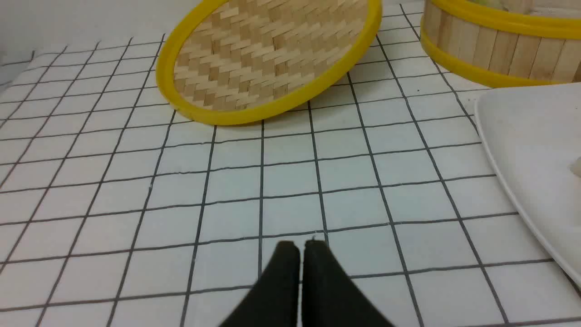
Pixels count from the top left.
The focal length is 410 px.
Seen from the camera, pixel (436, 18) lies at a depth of 40.9 centimetres.
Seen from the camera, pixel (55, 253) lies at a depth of 29.9 centimetres.
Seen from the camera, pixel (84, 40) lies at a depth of 57.3 centimetres.
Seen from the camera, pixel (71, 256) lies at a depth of 29.4 centimetres.
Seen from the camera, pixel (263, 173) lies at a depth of 34.1 centimetres.
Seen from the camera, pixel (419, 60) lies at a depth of 44.7 centimetres.
